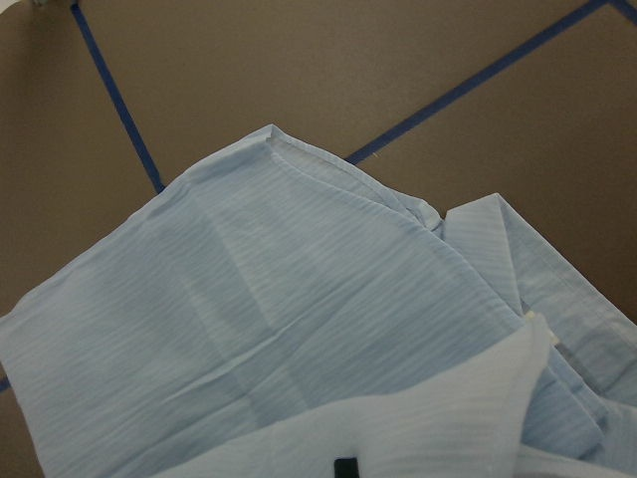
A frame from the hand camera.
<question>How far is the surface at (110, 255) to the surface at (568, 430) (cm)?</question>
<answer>36.2</answer>
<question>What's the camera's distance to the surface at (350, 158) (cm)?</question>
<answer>36.7</answer>
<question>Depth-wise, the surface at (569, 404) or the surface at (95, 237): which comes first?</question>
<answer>surface at (569, 404)</answer>
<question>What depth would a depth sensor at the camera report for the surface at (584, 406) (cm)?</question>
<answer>27.8</answer>
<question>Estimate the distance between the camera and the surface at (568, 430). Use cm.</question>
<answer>27.6</answer>
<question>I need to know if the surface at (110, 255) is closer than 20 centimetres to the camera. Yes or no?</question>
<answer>no</answer>
